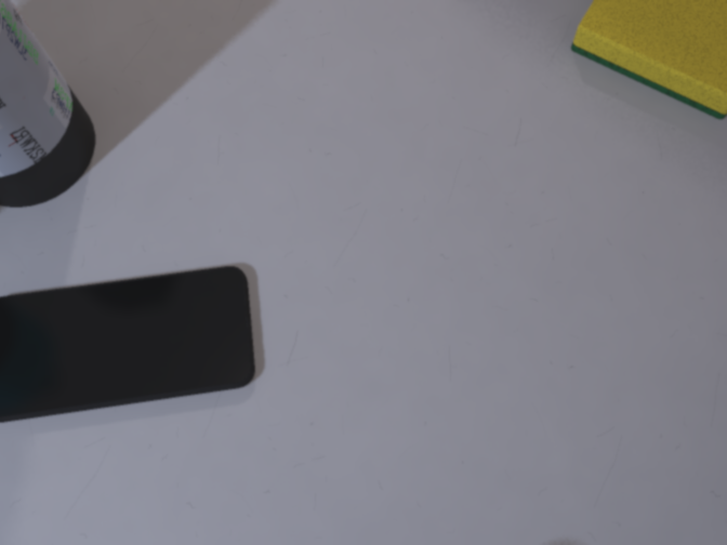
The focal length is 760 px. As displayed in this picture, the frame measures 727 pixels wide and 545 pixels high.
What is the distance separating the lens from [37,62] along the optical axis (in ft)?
1.40

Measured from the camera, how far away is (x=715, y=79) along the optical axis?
0.48 meters

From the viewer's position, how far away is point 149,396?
44.0cm

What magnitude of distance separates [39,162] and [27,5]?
0.525ft

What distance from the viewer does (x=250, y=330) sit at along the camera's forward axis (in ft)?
1.49

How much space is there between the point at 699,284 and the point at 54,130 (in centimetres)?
40.1

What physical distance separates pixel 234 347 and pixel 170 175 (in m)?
0.13

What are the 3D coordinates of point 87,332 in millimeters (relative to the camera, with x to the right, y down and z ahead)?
(-162, 35, 455)

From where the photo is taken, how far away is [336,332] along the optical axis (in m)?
0.46

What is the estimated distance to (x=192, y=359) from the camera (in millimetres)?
447

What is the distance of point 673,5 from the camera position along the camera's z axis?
0.51 m

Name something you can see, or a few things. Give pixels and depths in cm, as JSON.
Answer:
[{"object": "sponge", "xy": [677, 47], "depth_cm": 49.3}, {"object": "phone", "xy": [115, 344], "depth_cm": 45.2}]

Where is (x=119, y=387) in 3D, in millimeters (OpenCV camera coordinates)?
(-140, 66, 443)

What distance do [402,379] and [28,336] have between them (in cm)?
22.1

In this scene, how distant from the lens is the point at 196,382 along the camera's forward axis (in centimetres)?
44.2
